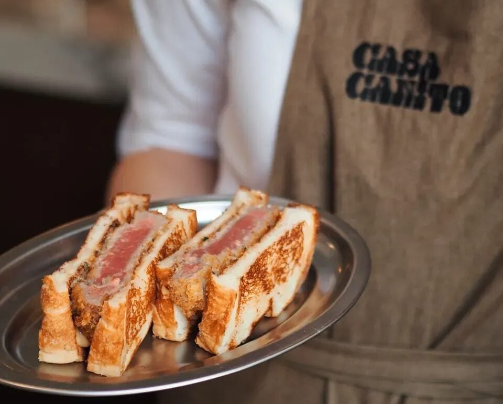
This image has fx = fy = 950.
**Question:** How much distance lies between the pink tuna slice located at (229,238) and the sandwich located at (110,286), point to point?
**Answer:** 7.2 centimetres

